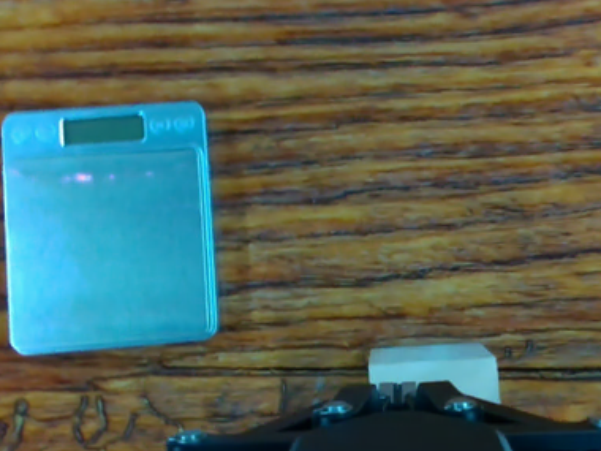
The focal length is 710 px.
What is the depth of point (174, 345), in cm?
38.2
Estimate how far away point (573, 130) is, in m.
0.395
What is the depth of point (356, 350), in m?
0.384
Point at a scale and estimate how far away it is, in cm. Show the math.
Location: (106, 170)
Edge pixels: (102, 108), (115, 347)
Apparent size = √((115 − 102)² + (347 − 108)²) = 239 px
Real size ≈ 12.5 cm
Depth = focal length × real size / apparent size = 710 × 12.5 / 239 = 37.1 cm
